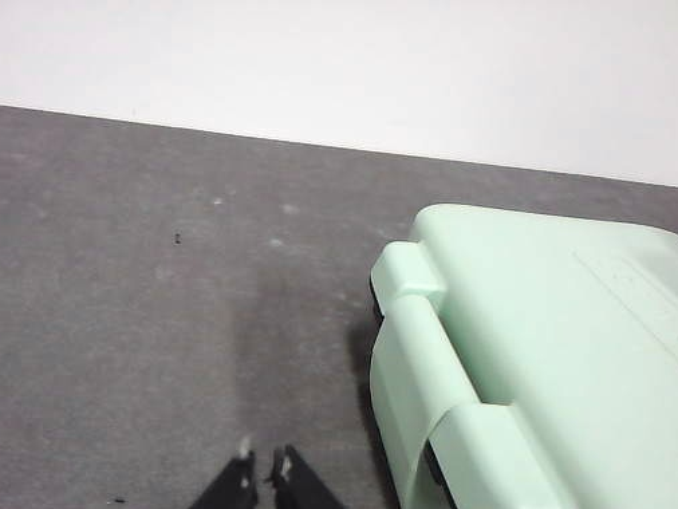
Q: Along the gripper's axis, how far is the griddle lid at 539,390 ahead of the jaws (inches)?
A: about 3.3 in
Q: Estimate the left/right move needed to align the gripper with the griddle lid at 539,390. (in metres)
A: right 0.092 m
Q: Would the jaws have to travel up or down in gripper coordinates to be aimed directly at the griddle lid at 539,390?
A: down
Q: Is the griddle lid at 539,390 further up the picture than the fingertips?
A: yes
